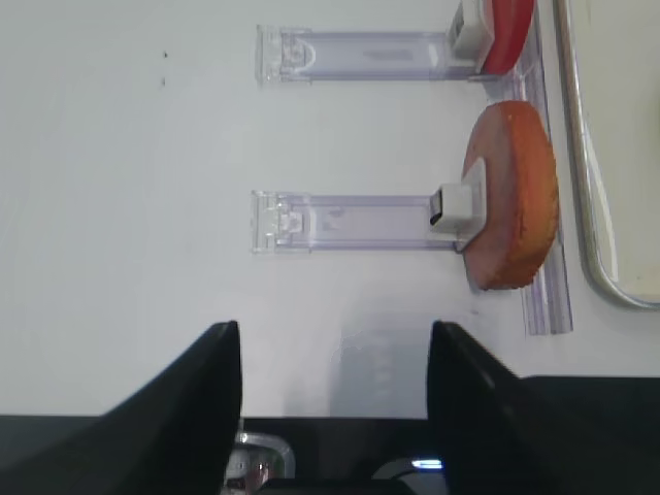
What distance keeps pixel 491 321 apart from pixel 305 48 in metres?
0.212

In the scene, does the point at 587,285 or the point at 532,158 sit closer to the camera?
the point at 532,158

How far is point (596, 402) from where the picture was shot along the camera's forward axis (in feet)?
0.958

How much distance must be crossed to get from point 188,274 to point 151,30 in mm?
170

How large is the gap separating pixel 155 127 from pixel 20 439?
19.8 cm

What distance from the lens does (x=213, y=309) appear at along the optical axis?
301mm

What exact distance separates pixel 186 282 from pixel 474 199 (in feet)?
0.571

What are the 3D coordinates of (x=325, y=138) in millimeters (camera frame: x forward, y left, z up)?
(327, 4, 56)

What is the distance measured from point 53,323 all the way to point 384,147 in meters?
0.226

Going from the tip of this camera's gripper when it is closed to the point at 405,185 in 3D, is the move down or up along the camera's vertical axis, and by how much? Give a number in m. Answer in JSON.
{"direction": "up", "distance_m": 0.053}

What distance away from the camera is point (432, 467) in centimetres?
28.1

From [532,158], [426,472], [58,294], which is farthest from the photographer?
[58,294]

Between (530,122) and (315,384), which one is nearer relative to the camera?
(530,122)

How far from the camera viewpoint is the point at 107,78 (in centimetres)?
33.6

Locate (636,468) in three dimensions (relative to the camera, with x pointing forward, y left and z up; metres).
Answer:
(0.063, -0.038, -0.030)

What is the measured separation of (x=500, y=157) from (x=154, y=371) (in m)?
0.222

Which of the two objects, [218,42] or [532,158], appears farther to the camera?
[218,42]

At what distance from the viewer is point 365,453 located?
0.931 ft

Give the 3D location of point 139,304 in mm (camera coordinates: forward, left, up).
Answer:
(301, 114, -47)

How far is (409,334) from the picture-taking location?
29.7cm

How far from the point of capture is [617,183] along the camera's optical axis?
1.049ft

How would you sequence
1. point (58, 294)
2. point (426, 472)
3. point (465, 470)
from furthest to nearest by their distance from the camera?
point (58, 294), point (426, 472), point (465, 470)

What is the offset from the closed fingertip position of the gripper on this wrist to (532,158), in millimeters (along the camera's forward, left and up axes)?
(97, -86, 57)

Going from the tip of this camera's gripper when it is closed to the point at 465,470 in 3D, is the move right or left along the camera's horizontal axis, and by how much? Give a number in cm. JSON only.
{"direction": "right", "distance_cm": 2.3}

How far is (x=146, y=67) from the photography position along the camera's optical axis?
1.110 feet

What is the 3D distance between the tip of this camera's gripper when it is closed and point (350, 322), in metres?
0.180

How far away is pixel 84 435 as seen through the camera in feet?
0.236
